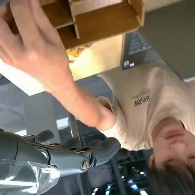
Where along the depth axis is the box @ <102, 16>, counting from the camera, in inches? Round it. 12 in
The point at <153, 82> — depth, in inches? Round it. 27 in
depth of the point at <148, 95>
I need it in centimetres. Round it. 68 cm
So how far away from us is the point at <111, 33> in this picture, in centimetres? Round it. 28 cm
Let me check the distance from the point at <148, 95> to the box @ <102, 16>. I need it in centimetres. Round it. 44 cm
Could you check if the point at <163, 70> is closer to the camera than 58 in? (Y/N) Y
